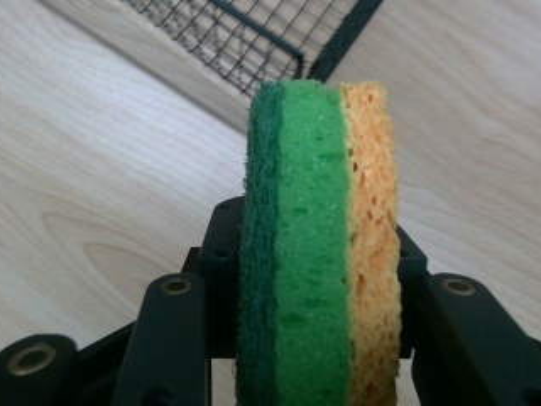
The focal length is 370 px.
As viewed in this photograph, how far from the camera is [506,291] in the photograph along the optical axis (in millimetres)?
207

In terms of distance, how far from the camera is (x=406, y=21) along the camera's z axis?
0.228 m

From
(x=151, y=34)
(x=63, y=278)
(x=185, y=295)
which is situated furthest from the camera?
(x=151, y=34)

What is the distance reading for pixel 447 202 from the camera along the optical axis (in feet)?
0.698

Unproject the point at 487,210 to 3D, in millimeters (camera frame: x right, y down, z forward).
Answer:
(126, 4, 213)

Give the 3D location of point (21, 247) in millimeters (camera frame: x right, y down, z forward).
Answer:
(-135, 24, 196)

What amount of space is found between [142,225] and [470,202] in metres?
0.187

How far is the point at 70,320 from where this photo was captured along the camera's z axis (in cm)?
19.2

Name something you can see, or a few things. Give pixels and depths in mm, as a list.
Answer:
- sponge [316,235]: 65 mm

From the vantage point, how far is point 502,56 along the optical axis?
229 millimetres

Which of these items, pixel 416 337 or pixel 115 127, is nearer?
pixel 416 337

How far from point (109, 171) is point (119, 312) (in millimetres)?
77

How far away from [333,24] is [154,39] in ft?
0.355

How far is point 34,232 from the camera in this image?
197 mm

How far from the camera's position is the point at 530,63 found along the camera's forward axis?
0.229 m

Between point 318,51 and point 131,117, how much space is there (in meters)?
0.117

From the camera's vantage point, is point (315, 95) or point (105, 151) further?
point (105, 151)

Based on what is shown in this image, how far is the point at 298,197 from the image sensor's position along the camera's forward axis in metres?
0.066
